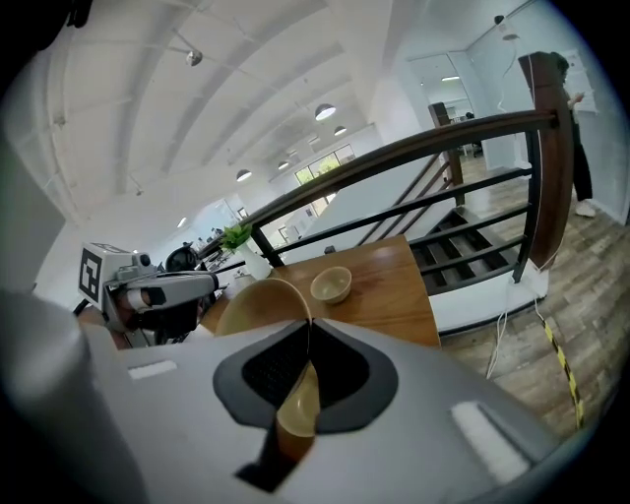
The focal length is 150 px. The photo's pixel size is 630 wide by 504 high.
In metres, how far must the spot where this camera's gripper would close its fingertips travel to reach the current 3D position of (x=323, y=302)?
0.327

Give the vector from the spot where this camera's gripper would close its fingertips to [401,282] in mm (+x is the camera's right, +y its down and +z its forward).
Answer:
(229, 34, 226)

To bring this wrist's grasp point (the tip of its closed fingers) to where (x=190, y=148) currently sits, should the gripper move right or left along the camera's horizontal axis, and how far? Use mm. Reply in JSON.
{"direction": "left", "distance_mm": 3492}

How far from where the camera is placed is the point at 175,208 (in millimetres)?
3998

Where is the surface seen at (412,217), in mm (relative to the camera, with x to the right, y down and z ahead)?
(1404, -412, 1816)

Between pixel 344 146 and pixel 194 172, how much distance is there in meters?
6.302

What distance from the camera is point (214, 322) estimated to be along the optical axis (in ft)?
2.009

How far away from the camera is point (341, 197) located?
2076mm

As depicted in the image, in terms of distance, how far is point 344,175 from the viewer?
0.516 m

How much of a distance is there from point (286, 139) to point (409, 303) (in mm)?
7242

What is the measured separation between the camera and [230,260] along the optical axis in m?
5.454

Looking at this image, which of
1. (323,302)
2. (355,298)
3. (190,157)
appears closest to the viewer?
(355,298)

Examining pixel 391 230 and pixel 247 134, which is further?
pixel 247 134

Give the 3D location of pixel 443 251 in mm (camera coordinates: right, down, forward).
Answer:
(1592, 57, 1458)

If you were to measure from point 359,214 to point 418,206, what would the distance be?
1643 millimetres

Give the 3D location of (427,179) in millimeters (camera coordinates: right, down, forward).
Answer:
(1480, -856, 1526)

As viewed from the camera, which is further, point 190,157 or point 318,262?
point 190,157

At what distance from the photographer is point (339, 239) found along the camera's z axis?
2418 millimetres

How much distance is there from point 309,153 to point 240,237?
22.442 ft

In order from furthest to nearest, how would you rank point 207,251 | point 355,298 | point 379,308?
point 207,251
point 355,298
point 379,308

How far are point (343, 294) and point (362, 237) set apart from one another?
2.045 metres

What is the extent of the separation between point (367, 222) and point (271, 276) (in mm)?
520

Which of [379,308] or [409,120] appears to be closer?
[379,308]

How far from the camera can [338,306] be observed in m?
0.374

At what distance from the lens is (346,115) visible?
498.3 cm

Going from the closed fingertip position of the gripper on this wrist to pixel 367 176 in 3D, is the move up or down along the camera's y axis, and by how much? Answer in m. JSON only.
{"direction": "up", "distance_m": 0.310}

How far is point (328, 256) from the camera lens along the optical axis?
61.9 centimetres
